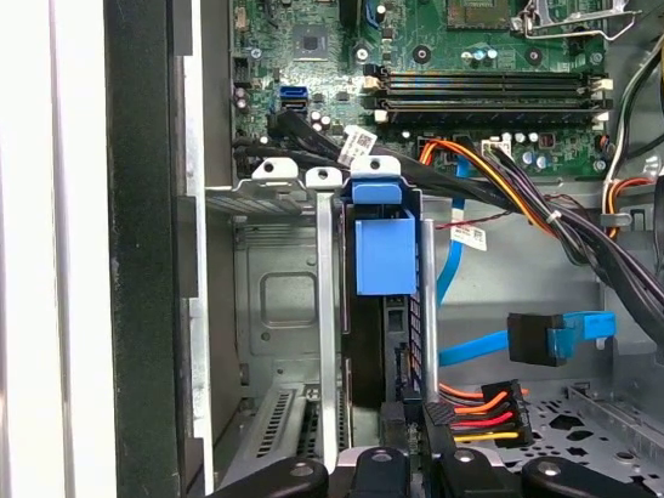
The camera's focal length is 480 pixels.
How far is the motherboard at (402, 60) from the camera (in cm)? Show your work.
Actual size ≈ 24.5 cm
Edge pixels: (232, 60), (603, 60)
Size in the image = 603 − 232 = 371 px
Depth = focal length × actual size ÷ size in the image = 480 × 24.5 ÷ 371 = 31.7 cm
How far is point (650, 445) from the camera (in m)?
0.237
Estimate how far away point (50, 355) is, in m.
0.309
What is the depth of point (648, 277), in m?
0.239
